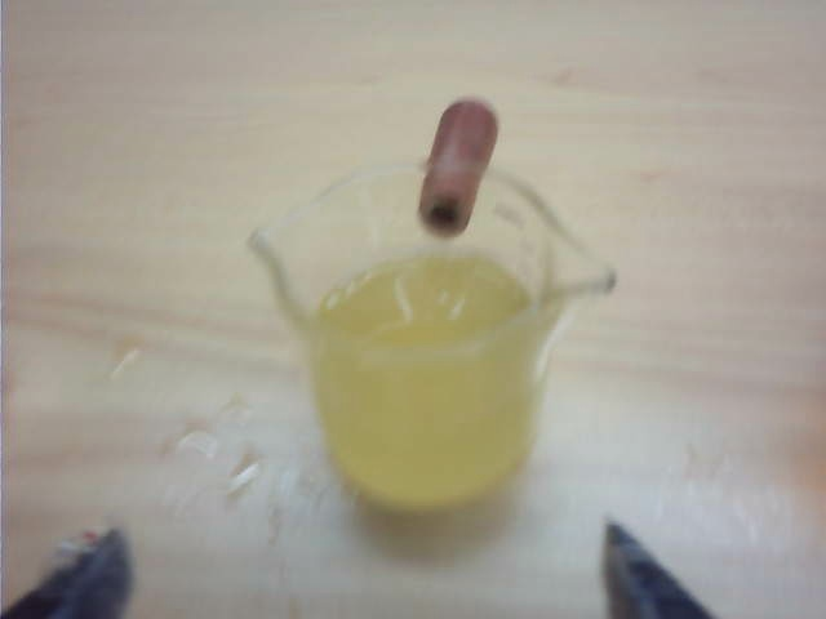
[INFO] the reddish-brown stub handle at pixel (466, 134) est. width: 0.6 in
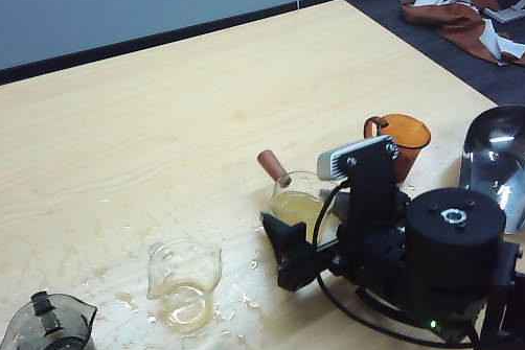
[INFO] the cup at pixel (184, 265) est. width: 2.4 in
